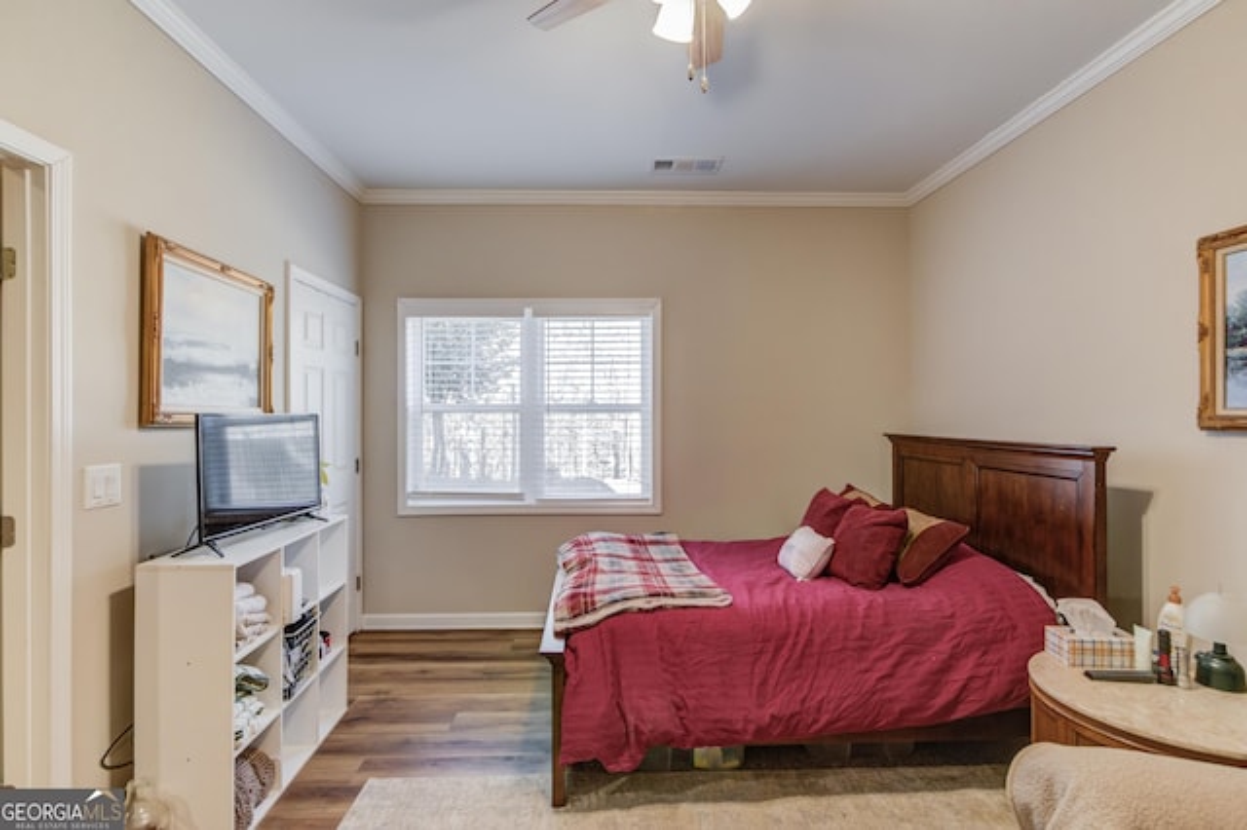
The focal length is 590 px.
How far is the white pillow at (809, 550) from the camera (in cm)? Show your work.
Edge pixels: (816, 531), (793, 577)
Physical span parallel to the image plane ≈ 23.5 cm
Span in pixels = sqrt((816 - 793)^2 + (577 - 531)^2) = 51 px
Distance = focal length * physical span / span in pixels = 590 * 23.5 / 51 = 271.9 cm
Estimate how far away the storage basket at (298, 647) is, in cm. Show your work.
Edge pixels: (314, 606), (284, 700)
Physical span parallel to the image plane ≈ 40.3 cm
Span in pixels = sqrt((314 - 284)^2 + (700 - 606)^2) = 99 px
Distance = focal length * physical span / span in pixels = 590 * 40.3 / 99 = 240.2 cm
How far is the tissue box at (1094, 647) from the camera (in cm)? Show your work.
Edge pixels: (1043, 645), (1133, 652)
Physical span parallel to the image plane ≈ 28.0 cm
Span in pixels = sqrt((1133 - 1043)^2 + (652 - 645)^2) = 90 px
Distance = focal length * physical span / span in pixels = 590 * 28.0 / 90 = 183.6 cm
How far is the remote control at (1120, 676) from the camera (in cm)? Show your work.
Edge pixels: (1083, 674), (1157, 677)
Physical span parallel to the image plane ≈ 21.8 cm
Span in pixels = sqrt((1157 - 1083)^2 + (677 - 674)^2) = 74 px
Distance = focal length * physical span / span in pixels = 590 * 21.8 / 74 = 173.8 cm
